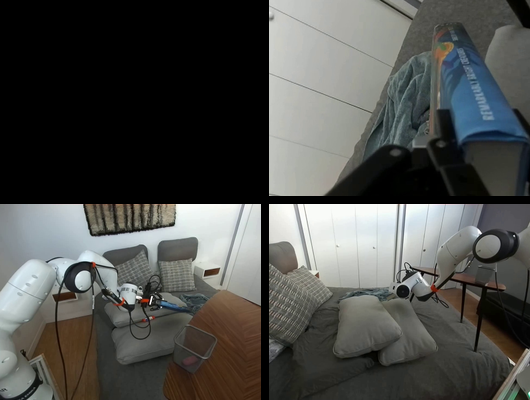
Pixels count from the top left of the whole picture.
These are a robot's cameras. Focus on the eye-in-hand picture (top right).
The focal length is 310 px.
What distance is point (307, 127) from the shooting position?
2320 millimetres

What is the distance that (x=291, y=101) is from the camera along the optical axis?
2.224 m

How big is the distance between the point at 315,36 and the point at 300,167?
3.228ft

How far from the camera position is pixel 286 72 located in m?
2.154

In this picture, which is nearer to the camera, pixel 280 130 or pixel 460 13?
pixel 460 13

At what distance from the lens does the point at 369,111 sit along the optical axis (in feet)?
8.101

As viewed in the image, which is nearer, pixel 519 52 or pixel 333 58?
pixel 519 52

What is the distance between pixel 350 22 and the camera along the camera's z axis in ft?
7.273

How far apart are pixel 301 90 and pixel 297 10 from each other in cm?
54.4

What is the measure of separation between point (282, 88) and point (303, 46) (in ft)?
1.034

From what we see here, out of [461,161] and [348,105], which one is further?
[348,105]

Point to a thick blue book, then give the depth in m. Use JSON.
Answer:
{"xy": [476, 88], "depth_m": 0.163}

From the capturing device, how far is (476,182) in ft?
0.308

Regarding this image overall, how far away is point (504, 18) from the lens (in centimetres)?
77.2

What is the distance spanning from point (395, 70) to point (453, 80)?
3.555 ft

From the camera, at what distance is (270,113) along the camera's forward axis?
2.195m

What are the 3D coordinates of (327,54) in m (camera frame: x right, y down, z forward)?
(-0.505, -0.306, 2.223)

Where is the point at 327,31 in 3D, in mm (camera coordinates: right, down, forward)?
(-492, -463, 2177)
